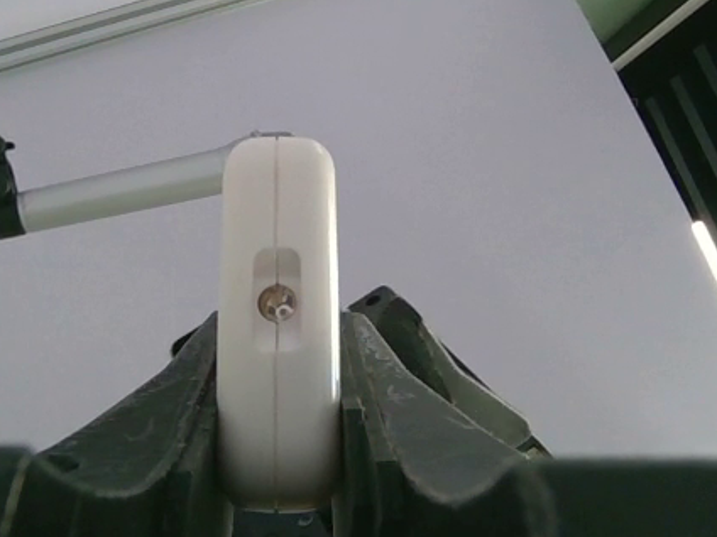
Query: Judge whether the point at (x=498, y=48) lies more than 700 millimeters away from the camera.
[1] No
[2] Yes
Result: 2
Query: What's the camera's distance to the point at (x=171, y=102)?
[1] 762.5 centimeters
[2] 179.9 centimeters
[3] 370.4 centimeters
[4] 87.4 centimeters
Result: 4
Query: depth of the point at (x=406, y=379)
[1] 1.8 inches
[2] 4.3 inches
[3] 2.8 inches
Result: 2
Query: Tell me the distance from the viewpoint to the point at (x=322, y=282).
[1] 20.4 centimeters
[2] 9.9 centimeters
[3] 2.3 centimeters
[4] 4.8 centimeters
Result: 2
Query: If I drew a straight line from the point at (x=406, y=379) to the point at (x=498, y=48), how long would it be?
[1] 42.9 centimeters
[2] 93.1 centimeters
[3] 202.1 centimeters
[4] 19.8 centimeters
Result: 2
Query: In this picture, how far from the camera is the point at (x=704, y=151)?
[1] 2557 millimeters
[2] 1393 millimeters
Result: 1
